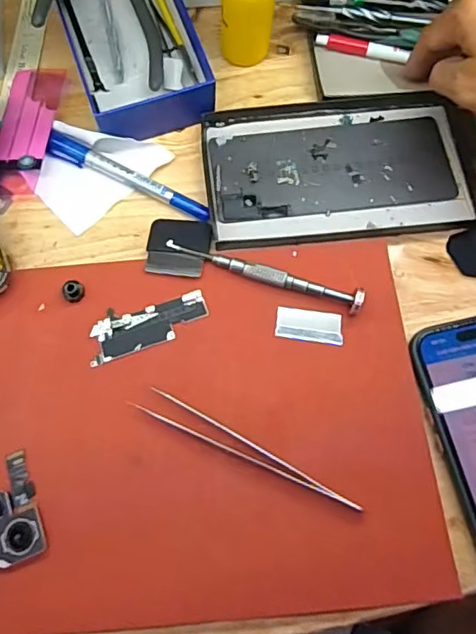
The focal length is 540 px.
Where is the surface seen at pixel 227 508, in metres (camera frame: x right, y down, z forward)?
(-0.008, 0.097, 0.305)

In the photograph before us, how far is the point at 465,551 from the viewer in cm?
31.5

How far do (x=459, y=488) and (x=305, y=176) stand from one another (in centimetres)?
20.4

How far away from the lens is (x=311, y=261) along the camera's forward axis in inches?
13.47

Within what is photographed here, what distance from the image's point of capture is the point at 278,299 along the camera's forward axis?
332 mm

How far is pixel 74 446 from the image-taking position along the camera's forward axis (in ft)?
1.001

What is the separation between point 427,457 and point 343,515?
0.190ft

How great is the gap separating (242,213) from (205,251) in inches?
1.49

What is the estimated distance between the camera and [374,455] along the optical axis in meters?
0.318

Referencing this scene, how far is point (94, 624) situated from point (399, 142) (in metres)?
0.339

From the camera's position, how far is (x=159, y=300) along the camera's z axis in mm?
332

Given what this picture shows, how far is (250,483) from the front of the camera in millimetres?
308

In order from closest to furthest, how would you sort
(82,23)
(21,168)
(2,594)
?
(2,594)
(21,168)
(82,23)

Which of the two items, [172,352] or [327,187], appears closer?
[172,352]

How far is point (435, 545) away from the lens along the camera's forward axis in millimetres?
311

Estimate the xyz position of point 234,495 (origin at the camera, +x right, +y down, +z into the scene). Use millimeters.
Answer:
(-4, 91, 307)

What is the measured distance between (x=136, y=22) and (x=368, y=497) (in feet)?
1.164

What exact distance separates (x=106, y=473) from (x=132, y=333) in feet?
0.254

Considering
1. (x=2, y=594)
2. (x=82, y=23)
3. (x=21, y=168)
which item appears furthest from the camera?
(x=82, y=23)

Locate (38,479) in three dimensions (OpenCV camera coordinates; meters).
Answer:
(-0.110, 0.085, 0.302)

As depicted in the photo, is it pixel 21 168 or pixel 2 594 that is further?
pixel 21 168

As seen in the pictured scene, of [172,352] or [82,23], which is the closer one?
[172,352]

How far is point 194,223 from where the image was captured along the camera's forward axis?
0.350m
